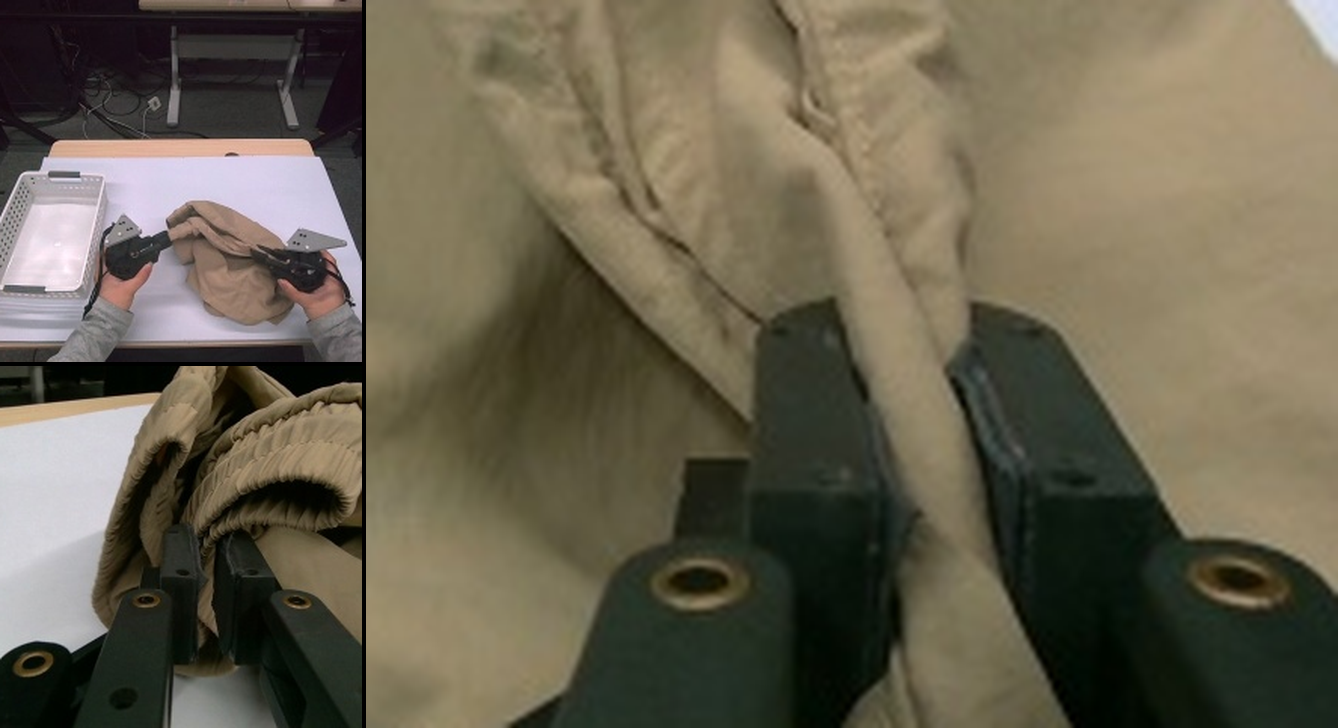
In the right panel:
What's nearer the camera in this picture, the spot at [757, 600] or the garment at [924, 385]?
spot at [757, 600]
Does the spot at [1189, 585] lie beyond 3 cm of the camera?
yes
